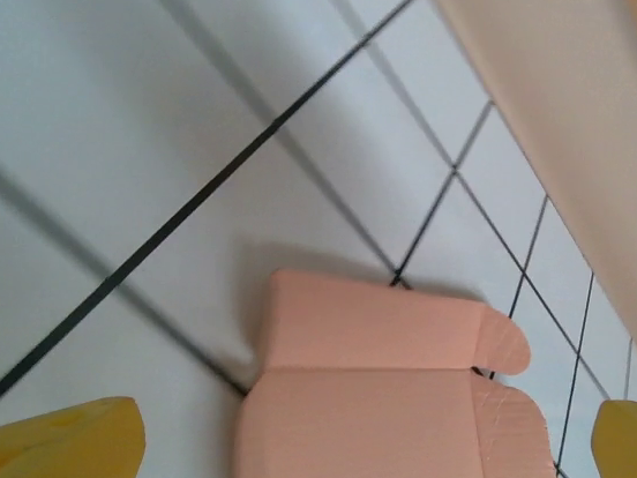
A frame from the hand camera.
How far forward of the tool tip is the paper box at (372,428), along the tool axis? About 87 mm, forward only.
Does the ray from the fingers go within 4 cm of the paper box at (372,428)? No
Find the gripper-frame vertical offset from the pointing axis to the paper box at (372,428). You'd move 96 mm down.
